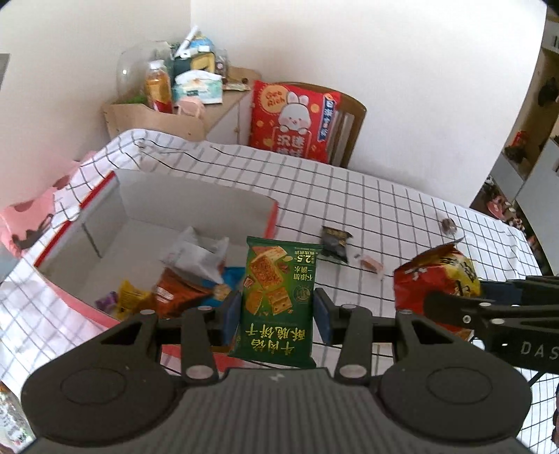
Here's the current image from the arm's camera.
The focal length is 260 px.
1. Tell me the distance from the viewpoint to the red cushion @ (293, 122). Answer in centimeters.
That's 98.2 cm.
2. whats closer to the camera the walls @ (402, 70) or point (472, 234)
Point (472, 234) is closer.
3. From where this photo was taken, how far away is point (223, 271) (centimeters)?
Approximately 34.2 cm.
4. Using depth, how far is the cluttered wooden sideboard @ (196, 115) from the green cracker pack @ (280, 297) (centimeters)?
That's roughly 66.2 cm.
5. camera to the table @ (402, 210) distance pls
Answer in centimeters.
The camera is 52.6 cm from the table @ (402, 210).
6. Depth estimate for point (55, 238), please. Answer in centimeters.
That's 25.2 cm.
